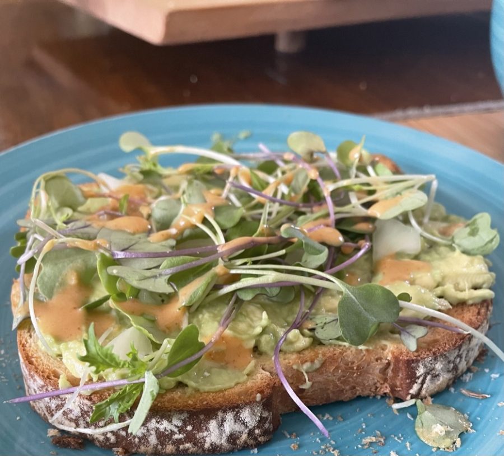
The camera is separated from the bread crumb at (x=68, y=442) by 219mm.
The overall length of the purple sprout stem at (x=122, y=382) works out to 58mm.
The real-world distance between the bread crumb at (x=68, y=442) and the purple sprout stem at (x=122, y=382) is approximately 23mm.
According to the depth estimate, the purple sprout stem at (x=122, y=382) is 210mm from the camera.
